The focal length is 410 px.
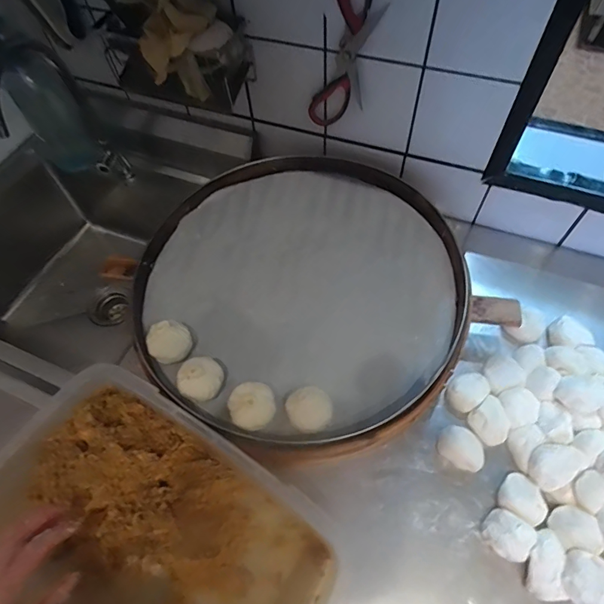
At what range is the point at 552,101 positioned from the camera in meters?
2.121

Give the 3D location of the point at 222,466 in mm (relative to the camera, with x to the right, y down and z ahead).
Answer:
(-105, 219, 538)

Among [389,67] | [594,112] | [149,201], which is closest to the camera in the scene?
[389,67]

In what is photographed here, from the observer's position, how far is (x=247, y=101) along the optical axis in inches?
29.03

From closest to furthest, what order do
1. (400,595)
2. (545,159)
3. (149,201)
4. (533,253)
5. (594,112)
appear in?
(400,595), (545,159), (533,253), (149,201), (594,112)

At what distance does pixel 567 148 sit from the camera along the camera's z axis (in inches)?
26.20

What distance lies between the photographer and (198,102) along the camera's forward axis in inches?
25.58

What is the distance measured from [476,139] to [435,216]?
135mm

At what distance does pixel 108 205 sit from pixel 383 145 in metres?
0.732

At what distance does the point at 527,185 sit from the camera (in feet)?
2.157

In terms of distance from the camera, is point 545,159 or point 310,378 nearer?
point 310,378

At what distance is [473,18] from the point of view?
523 millimetres

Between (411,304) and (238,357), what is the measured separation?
271 millimetres

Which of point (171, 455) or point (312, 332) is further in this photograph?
point (312, 332)

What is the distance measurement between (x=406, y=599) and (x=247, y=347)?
374mm

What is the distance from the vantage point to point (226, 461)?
546 millimetres

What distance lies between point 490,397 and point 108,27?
811 mm

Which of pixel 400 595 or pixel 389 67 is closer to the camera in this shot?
pixel 400 595

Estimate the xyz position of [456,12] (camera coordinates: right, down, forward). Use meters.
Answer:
(0.198, -0.370, 0.518)

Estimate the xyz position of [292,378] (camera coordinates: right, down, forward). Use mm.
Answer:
(-14, 109, 577)

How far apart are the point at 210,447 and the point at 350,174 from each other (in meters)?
0.519

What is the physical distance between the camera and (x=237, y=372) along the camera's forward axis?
1.894 ft

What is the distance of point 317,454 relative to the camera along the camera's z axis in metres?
0.504
